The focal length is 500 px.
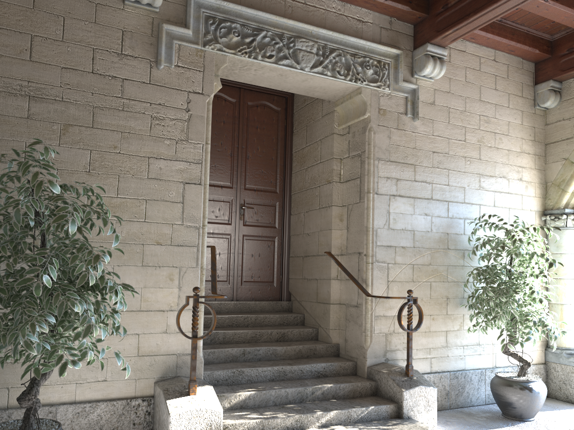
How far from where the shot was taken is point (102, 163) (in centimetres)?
297

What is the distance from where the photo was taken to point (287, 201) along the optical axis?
15.8 feet

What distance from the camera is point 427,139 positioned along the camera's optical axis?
412 cm

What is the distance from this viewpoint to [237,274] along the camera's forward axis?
4583mm

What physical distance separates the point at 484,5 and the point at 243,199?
249 cm

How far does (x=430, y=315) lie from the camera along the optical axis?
4.04 meters

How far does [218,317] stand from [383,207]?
1629 mm

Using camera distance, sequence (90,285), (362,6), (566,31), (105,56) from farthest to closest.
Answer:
(566,31), (362,6), (105,56), (90,285)

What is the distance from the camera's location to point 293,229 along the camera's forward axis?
4.76 metres

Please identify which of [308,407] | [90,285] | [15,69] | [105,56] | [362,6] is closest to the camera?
[90,285]

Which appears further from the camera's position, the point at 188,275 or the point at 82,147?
the point at 188,275

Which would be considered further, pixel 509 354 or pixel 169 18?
pixel 509 354

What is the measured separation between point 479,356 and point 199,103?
309cm

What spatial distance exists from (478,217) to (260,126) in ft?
7.11

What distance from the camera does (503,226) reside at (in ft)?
13.4

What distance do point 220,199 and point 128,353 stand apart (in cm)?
192

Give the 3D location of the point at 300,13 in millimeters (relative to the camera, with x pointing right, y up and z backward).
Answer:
(101, 1652, -3642)

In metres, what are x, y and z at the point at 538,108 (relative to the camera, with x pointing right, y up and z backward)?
(2.40, 1.24, -4.75)

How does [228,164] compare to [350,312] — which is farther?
[228,164]

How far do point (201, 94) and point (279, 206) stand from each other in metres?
1.73

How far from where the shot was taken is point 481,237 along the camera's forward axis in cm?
413

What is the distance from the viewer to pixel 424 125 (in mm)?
4113

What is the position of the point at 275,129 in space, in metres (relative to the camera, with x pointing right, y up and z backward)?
(-0.11, 1.06, -4.84)
